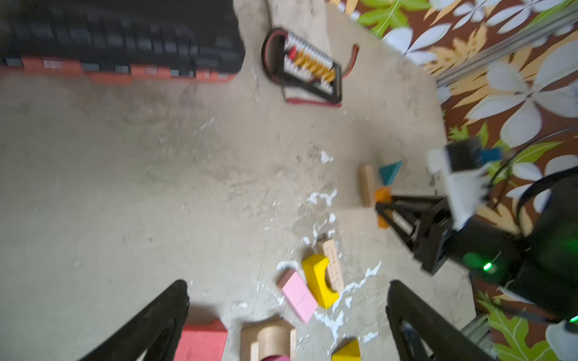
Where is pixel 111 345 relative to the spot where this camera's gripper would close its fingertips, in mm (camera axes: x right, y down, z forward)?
(-51, -5, -34)

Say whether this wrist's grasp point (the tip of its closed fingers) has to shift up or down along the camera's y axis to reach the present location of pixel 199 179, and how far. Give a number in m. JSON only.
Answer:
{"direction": "up", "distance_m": 0.049}

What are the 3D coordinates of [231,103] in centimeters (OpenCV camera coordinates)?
(-7.6, -9.6, 27.7)

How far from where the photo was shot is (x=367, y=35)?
1.647 ft

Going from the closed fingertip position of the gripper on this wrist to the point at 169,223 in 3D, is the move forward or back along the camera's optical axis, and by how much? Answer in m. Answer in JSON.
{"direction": "forward", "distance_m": 0.123}

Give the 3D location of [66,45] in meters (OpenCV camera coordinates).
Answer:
(-0.170, -0.096, 0.156)

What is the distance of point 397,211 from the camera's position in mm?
286

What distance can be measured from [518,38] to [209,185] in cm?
90.9

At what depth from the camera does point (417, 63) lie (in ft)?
2.208

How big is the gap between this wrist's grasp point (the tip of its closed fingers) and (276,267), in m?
0.193

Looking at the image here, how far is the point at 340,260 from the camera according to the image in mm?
338

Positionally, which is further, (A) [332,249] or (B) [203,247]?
(A) [332,249]

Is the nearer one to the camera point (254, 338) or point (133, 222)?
point (133, 222)

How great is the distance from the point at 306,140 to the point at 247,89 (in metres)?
0.117

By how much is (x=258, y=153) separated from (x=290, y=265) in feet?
0.509

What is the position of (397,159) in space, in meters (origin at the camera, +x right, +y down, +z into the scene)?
(0.261, -0.042, 0.482)

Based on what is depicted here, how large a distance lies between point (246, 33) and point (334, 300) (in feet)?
1.275

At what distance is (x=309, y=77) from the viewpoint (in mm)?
324

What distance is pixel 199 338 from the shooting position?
0.625 ft

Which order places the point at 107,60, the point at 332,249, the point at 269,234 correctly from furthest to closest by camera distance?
the point at 332,249
the point at 269,234
the point at 107,60

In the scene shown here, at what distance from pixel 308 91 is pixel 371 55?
271 millimetres

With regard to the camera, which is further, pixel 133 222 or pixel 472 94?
pixel 472 94

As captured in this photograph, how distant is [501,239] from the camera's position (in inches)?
8.33

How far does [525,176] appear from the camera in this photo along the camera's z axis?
56.8 centimetres

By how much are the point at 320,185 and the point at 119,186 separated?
0.260 metres

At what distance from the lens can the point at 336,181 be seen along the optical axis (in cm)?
36.0

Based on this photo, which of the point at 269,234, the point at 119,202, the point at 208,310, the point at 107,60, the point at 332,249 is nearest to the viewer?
the point at 107,60
